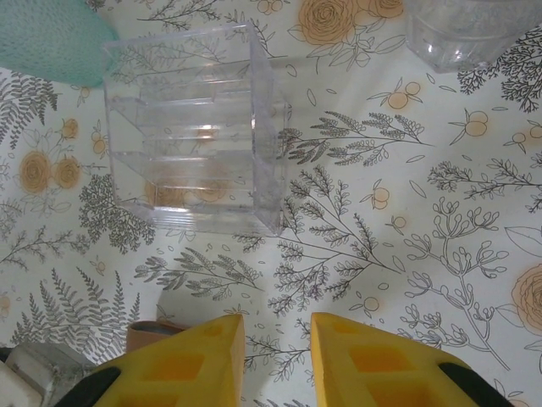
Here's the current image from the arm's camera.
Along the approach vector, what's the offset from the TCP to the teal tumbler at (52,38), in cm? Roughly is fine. 18 cm
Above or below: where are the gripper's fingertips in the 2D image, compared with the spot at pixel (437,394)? above
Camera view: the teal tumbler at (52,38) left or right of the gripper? left
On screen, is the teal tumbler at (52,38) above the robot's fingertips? yes
